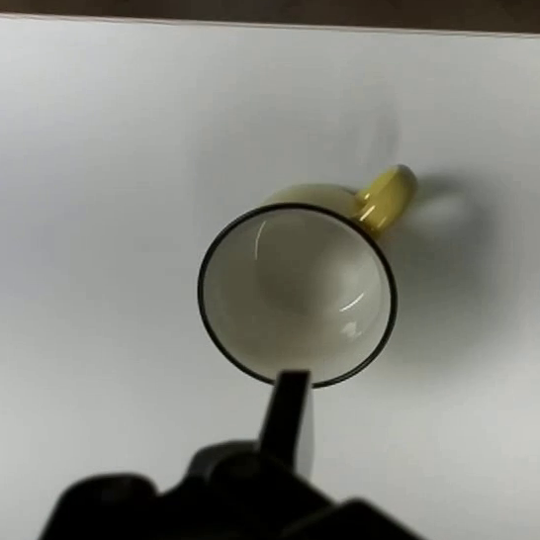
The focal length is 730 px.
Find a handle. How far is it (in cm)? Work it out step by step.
Position in the image: (386, 197)
Edges: (360, 223), (411, 172)
Apparent size = sqrt((411 - 360)^2 + (223 - 172)^2) = 72 px
Physical size: about 3.7 cm
Distance = focal length * physical size / apparent size = 730 * 3.7 / 72 = 37.5 cm
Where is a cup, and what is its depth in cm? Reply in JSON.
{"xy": [298, 289], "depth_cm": 44.9}
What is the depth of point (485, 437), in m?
0.485
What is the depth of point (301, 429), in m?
0.134
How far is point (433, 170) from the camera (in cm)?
42.5
